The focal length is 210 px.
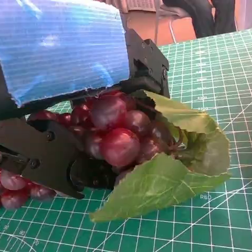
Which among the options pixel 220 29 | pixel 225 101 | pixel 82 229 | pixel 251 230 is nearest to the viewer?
pixel 251 230

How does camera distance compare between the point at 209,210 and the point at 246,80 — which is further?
the point at 246,80

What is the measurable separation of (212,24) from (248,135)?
1.479m

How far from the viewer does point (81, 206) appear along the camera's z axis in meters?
0.140

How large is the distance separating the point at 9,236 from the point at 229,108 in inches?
7.45

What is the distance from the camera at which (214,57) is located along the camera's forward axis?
0.231 m

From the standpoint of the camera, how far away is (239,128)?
0.148 m

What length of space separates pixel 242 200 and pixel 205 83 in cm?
12.2

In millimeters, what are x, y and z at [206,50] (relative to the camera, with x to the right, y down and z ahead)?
(98, -91, 247)

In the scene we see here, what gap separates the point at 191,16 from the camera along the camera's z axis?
1.401m

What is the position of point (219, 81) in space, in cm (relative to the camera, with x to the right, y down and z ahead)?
(9.0, -4.3, 19.6)

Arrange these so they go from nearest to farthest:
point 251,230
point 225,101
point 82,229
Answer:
point 251,230, point 82,229, point 225,101

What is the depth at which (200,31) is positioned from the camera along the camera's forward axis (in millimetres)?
1397

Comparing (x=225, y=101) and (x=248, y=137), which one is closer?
(x=248, y=137)

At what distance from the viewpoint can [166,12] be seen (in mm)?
1663

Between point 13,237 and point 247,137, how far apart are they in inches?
6.84

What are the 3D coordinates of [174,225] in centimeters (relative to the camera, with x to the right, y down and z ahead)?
(2.7, 5.5, 11.3)

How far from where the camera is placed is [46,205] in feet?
0.489

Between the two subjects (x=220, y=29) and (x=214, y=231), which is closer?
(x=214, y=231)

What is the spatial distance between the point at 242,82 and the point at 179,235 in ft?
0.480

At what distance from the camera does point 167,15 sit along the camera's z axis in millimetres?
1679

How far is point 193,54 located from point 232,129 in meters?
0.135

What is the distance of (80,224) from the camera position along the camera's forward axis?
5.16 inches
